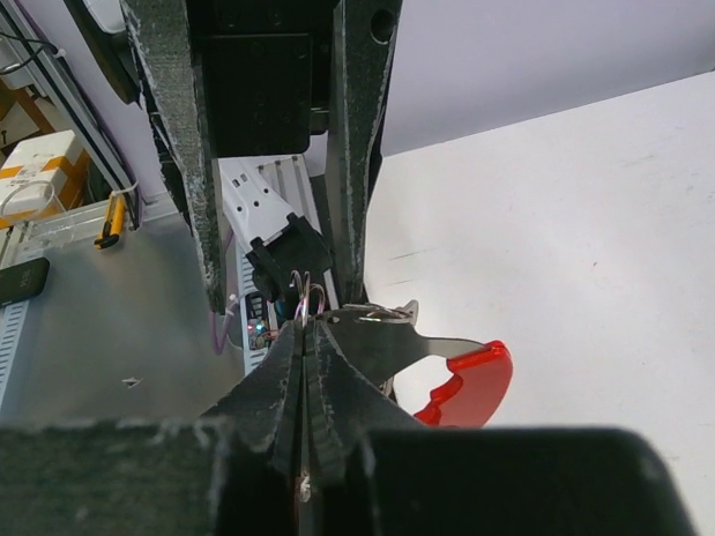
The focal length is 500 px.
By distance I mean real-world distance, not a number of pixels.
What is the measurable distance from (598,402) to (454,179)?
1.203 ft

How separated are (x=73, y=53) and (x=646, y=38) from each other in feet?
2.77

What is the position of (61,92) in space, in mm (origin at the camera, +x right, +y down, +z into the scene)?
(-403, -239, 640)

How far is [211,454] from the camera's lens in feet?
0.10

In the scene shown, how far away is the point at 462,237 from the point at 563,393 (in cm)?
23.7

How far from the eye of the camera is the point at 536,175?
736 millimetres

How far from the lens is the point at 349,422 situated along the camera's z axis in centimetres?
7.6

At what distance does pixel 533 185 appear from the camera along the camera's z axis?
724 mm

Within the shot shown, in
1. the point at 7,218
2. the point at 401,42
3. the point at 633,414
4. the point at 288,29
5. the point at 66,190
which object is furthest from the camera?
the point at 66,190

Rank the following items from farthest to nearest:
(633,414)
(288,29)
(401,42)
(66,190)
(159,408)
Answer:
(66,190), (401,42), (159,408), (633,414), (288,29)

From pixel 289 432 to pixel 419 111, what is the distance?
80.6 cm

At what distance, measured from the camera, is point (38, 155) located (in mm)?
1233

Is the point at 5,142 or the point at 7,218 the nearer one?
the point at 7,218

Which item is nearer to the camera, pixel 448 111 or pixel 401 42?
pixel 401 42

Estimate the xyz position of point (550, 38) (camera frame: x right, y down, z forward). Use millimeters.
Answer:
(287, -344, 775)

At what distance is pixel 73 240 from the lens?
31.21 inches

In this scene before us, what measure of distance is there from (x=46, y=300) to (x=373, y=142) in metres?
0.74

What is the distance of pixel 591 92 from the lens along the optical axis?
0.86 m

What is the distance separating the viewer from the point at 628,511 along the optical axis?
0.102 feet

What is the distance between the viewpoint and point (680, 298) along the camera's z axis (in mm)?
582

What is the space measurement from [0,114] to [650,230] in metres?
3.02

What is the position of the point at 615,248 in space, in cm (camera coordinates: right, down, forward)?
(31.1, -2.3, 63.5)

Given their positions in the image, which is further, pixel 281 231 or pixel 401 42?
pixel 401 42
